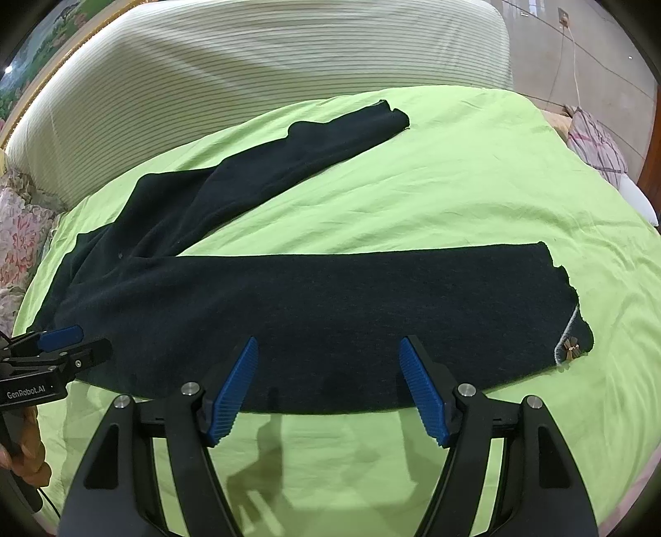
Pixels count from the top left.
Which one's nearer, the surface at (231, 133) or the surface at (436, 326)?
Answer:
The surface at (436, 326)
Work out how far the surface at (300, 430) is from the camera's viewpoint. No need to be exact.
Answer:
Approximately 0.14 m
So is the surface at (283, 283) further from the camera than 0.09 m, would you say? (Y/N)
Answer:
Y
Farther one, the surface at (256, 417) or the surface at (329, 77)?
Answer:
The surface at (329, 77)
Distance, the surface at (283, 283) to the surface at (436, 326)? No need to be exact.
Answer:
Approximately 0.12 m
